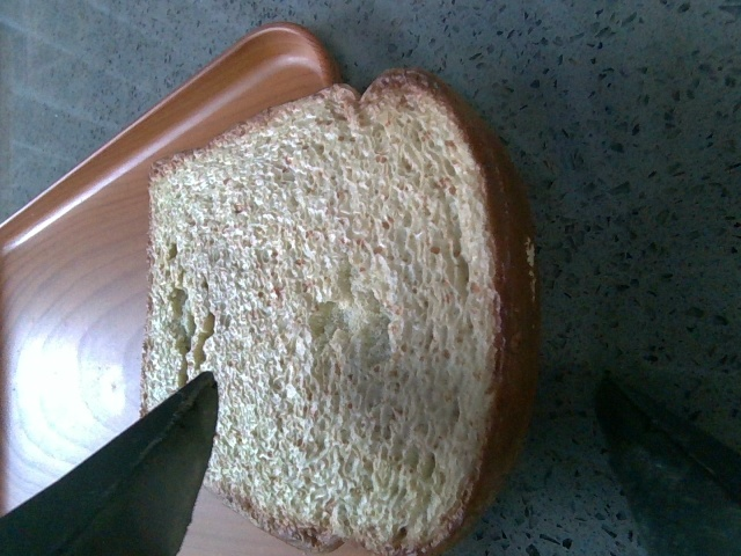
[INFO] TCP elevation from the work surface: 27 mm
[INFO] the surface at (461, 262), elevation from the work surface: 38 mm
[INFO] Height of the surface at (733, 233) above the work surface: 0 mm
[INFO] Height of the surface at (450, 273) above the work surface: 38 mm
